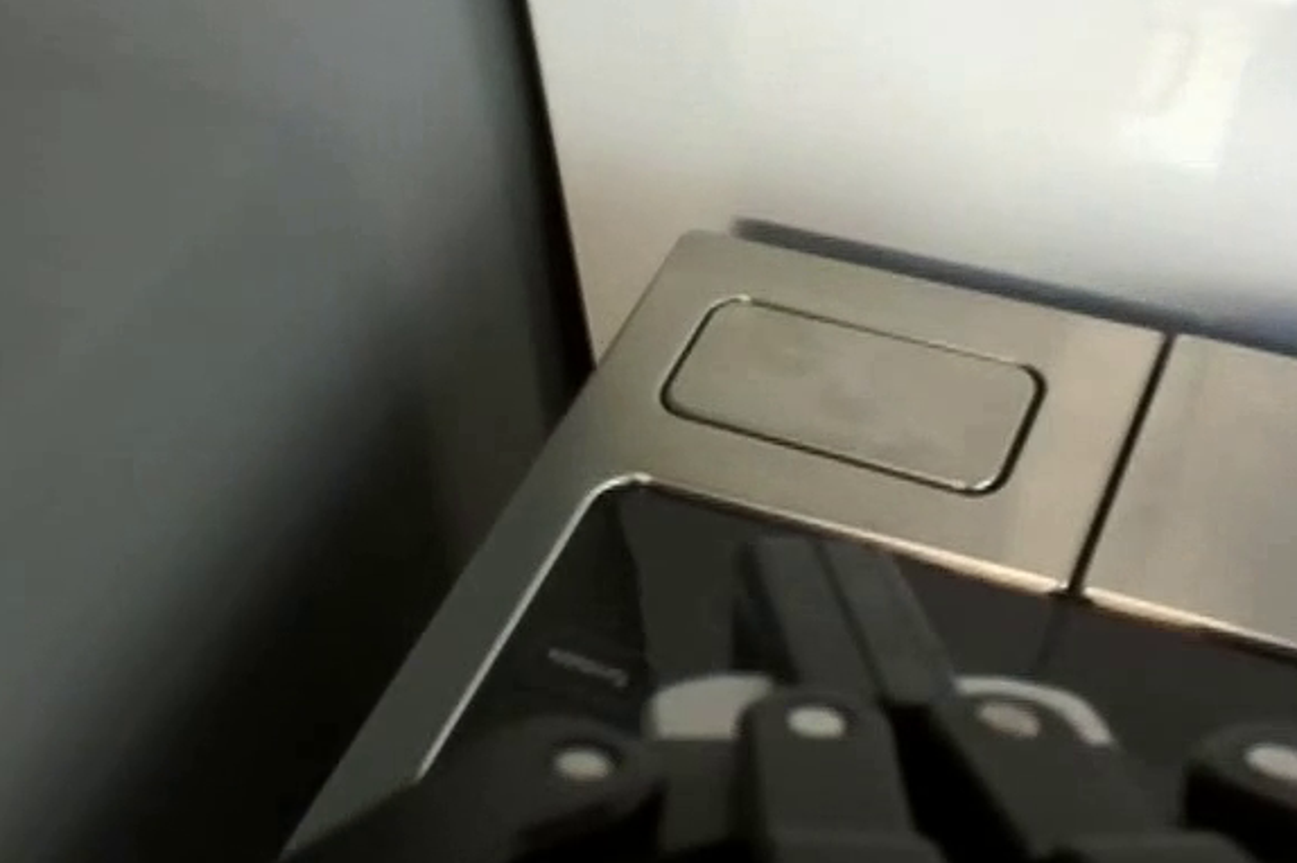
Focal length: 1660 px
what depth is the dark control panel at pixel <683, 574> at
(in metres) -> 0.286 metres
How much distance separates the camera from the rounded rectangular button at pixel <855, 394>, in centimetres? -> 30.5 centimetres
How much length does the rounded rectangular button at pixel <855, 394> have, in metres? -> 0.064 metres
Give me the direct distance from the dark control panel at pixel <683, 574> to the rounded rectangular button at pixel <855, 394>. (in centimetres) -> 5.0 centimetres
